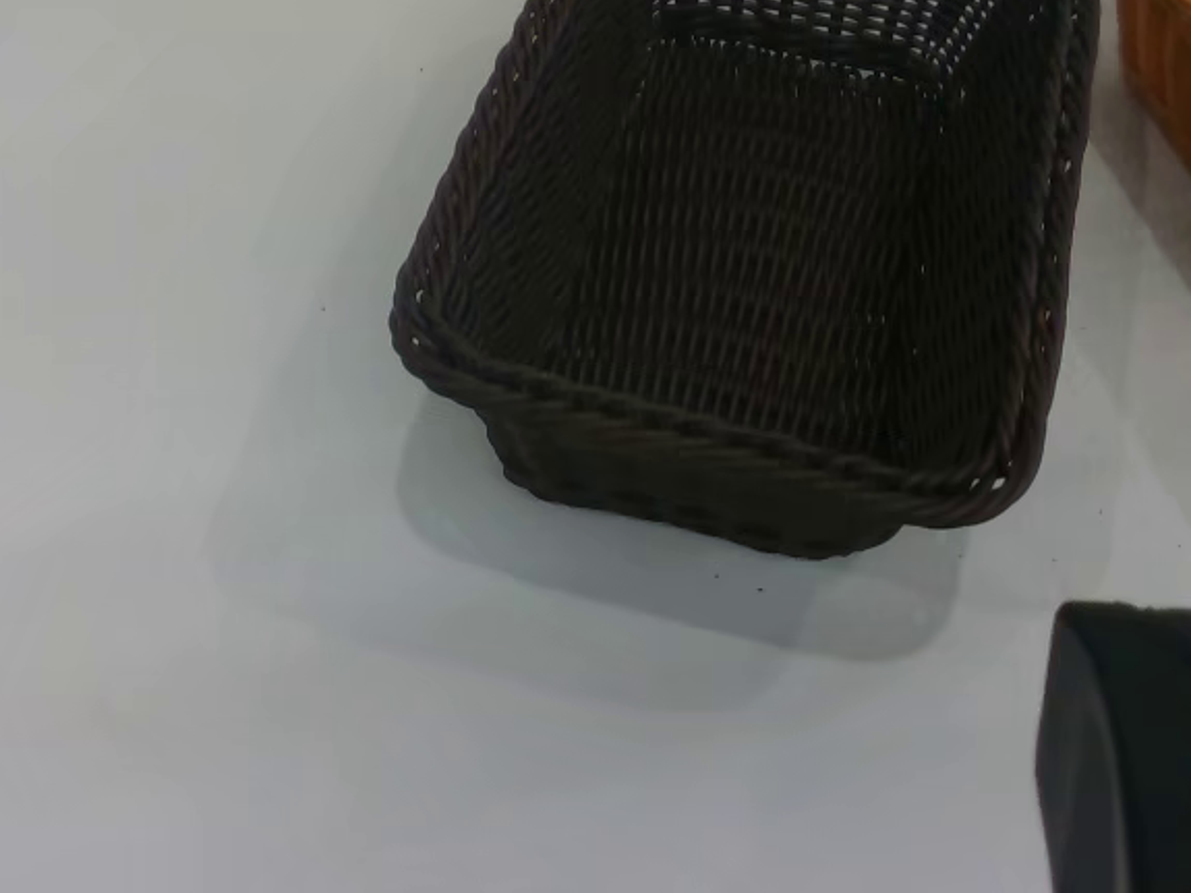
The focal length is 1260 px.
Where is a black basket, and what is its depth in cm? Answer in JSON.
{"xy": [779, 228], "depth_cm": 53.3}
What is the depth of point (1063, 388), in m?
0.508
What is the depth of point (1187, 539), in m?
0.471
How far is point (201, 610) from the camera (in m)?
0.437
